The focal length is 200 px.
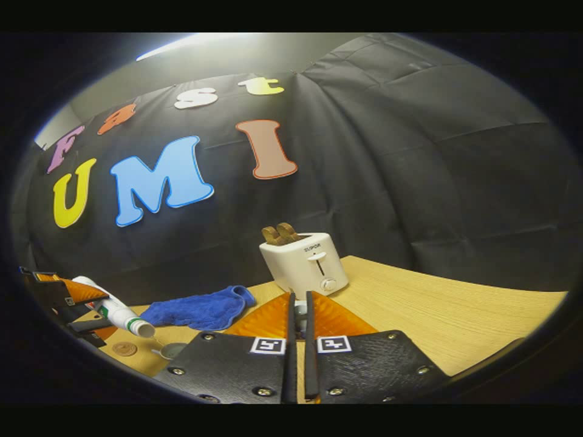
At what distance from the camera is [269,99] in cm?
60.2

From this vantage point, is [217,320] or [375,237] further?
[375,237]

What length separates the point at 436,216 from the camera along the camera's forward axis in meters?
0.409

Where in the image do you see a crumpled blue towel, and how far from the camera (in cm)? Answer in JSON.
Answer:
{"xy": [198, 311], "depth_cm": 42.4}

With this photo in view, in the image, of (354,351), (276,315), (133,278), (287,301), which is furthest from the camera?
(133,278)

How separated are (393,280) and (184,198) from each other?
579mm

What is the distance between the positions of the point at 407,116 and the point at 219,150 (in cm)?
54.4

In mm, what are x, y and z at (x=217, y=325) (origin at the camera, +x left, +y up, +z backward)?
(151, -246, -336)

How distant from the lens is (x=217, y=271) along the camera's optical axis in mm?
563

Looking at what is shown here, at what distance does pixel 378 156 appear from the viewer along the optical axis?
503 mm

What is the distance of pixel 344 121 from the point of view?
1.799ft

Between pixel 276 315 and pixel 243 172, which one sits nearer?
pixel 276 315

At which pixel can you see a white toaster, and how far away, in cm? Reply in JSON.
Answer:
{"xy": [306, 262], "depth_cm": 34.9}

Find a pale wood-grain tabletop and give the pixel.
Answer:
(444, 321)

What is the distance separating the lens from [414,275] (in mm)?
331

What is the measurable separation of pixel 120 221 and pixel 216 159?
392 mm

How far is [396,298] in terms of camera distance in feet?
0.916

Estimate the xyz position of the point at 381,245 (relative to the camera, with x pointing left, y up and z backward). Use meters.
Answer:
(-0.268, -0.085, -0.549)

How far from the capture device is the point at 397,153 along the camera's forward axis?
45.7cm

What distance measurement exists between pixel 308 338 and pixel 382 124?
0.592 m
